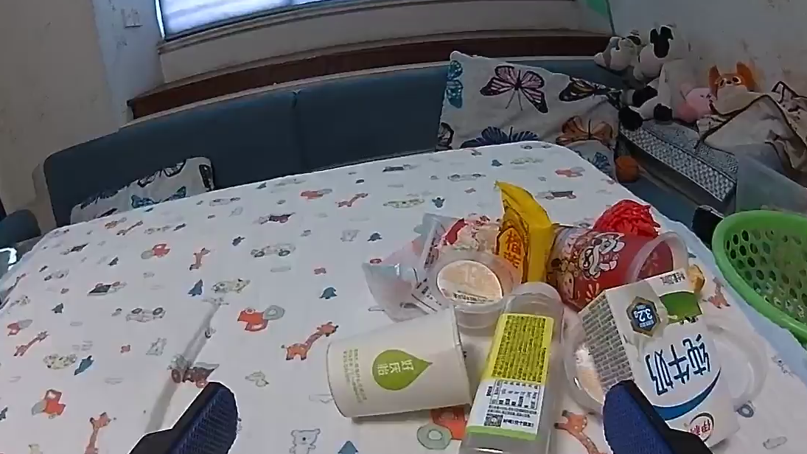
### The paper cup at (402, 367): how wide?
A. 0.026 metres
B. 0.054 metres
B

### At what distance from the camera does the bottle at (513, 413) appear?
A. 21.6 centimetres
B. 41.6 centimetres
A

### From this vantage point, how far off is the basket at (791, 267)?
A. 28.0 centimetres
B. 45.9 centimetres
B

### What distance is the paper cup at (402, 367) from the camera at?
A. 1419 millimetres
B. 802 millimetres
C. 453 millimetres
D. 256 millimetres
D

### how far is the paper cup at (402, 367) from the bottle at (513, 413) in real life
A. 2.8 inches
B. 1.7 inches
A

